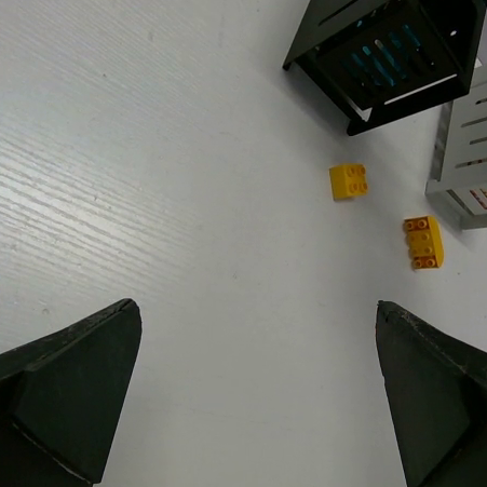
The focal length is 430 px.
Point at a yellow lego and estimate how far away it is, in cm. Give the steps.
Location: (349, 180)
Opposite edges: (346, 163), (351, 198)
Apparent size = sqrt((351 - 346)^2 + (198 - 163)^2) = 35 px
Real size ≈ 3.5 cm
Depth = focal length * real size / apparent size = 430 * 3.5 / 35 = 43.0 cm
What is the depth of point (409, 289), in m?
0.511
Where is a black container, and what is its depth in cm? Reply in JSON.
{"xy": [388, 91], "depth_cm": 39.1}
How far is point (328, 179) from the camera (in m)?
0.428
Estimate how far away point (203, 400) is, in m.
0.321
